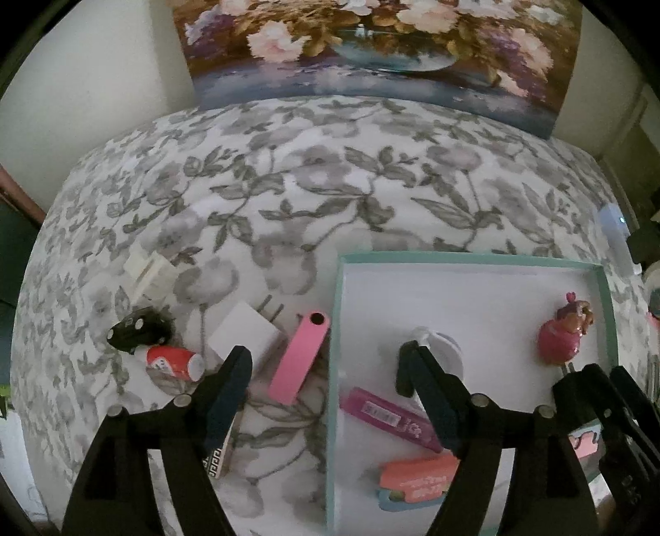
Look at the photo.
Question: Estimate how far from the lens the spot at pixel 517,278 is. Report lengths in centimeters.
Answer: approx. 17.9cm

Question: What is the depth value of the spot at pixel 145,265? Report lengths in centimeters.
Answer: approx. 19.4cm

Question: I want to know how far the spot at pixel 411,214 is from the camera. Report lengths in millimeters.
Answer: approx. 209mm

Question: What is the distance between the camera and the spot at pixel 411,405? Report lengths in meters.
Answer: approx. 0.156m

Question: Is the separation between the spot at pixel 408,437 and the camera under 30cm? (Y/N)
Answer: Y

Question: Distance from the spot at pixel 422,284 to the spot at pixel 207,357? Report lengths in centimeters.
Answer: approx. 17.9cm

